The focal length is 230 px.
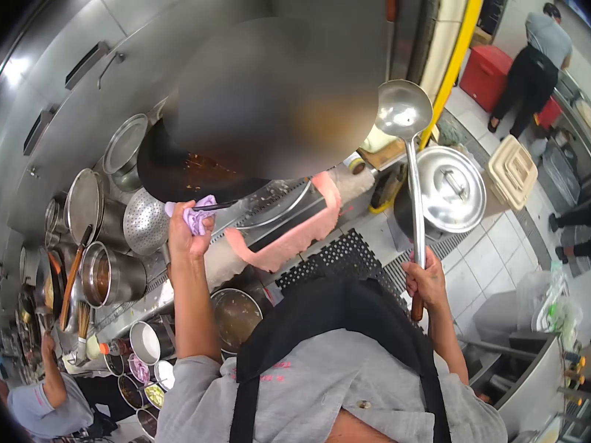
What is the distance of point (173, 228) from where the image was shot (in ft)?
1.181

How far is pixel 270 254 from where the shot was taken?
70.4 cm

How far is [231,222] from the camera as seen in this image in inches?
28.48

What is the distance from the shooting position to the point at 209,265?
0.631 meters

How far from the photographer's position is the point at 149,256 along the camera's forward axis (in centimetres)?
72.2

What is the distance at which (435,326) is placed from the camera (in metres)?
0.348

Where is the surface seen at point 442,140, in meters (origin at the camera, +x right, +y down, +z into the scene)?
(1.050, -0.593, 1.306)

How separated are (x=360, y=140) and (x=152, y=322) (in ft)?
3.319

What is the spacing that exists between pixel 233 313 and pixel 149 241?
17.50 inches

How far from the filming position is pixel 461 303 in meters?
1.108

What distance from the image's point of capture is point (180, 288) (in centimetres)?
34.8

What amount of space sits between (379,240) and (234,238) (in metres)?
0.954

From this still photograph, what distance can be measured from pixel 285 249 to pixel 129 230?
2.017ft

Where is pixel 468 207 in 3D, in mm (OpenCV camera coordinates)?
(650, -57, 676)

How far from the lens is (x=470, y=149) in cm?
131.7

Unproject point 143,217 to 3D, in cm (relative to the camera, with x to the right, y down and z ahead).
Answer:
(-59.3, -2.0, 74.3)

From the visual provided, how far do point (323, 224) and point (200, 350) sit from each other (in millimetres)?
520
